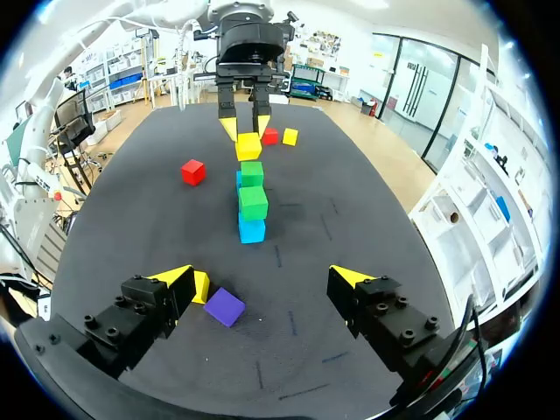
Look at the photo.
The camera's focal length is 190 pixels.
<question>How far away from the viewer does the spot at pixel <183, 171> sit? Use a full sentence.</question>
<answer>From where the picture was taken, the spot at pixel <183, 171> is about 0.288 metres away.</answer>
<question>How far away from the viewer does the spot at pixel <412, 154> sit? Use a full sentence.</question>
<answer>From where the picture was taken, the spot at pixel <412, 154> is about 2.458 metres away.</answer>
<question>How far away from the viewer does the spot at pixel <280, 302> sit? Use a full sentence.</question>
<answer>From where the picture was taken, the spot at pixel <280, 302> is about 0.191 metres away.</answer>
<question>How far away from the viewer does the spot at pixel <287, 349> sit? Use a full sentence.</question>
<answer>From where the picture was taken, the spot at pixel <287, 349> is about 0.152 metres away.</answer>
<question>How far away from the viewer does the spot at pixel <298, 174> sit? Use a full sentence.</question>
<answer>From where the picture was taken, the spot at pixel <298, 174> is about 0.353 metres away.</answer>
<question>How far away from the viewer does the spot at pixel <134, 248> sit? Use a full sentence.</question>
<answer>From where the picture was taken, the spot at pixel <134, 248> is about 0.206 metres away.</answer>
